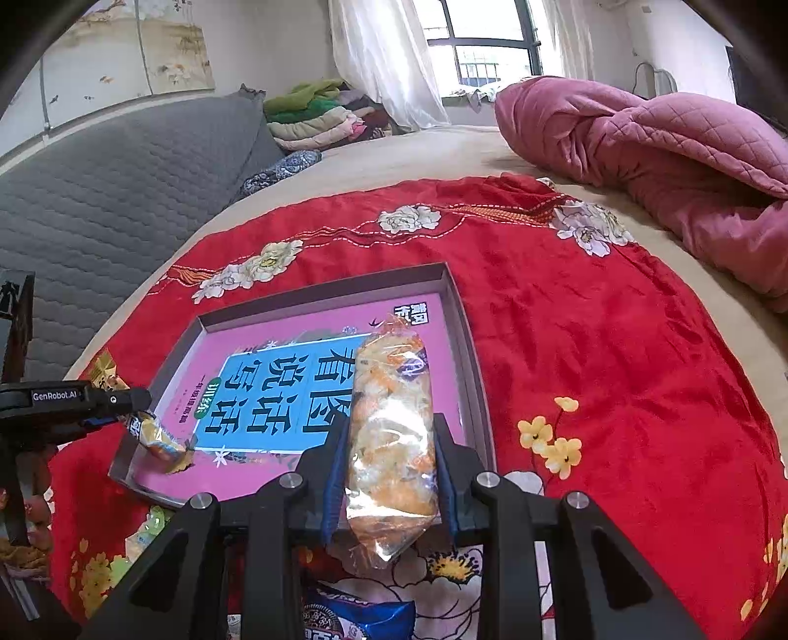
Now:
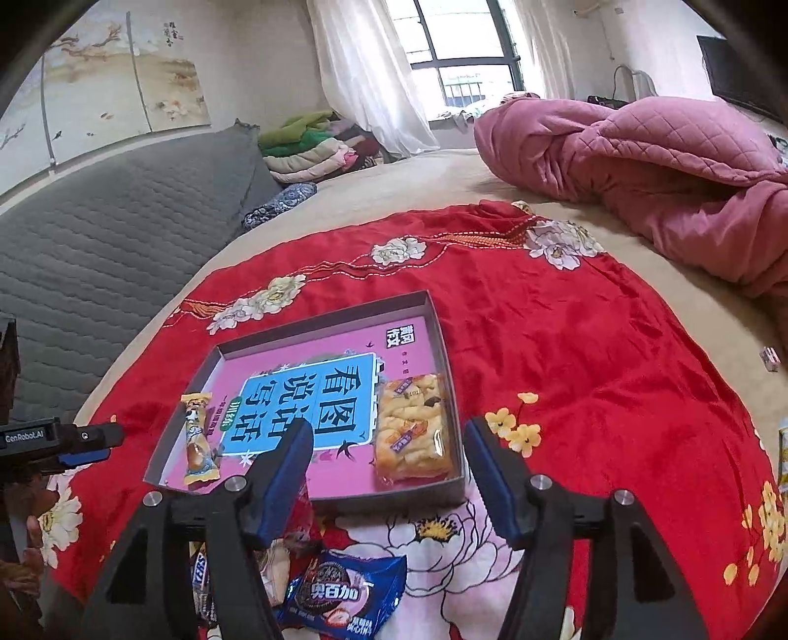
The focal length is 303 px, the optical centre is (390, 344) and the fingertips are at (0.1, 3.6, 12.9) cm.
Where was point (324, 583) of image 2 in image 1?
[310, 629]
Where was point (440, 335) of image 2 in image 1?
[462, 315]
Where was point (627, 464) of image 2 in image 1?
[669, 489]
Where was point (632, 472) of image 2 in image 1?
[673, 500]
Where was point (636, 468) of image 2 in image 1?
[677, 494]
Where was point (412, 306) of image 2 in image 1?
[426, 280]
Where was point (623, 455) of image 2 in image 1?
[665, 479]
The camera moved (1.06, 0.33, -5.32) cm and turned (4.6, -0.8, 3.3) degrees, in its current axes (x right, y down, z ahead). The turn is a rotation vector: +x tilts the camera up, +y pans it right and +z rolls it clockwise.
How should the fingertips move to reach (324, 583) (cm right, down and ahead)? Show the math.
Same point in image 1: (310, 629)
Lens distortion: too large to triangulate
Estimated depth ~ 13.5 cm
Right of the camera ~ -4.0 cm
Down from the camera ~ 14.2 cm
Offset = (right, down, depth) - fingertips = (-4.0, 14.2, 13.5) - (0.1, 3.6, 12.9) = (-4.1, 10.6, 0.6) cm
Is that point where the fingertips would close? no
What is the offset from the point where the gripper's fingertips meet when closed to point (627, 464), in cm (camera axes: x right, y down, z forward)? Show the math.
Same point in image 1: (669, 489)
Lens distortion: too large to triangulate
Estimated depth ~ 14.8 cm
Right of the camera ~ 16.3 cm
Down from the camera ~ 8.2 cm
Offset = (right, down, depth) - fingertips = (16.3, 8.2, 14.8) - (0.1, 3.6, 12.9) = (16.2, 4.6, 1.9) cm
Is that point where the fingertips would close? no
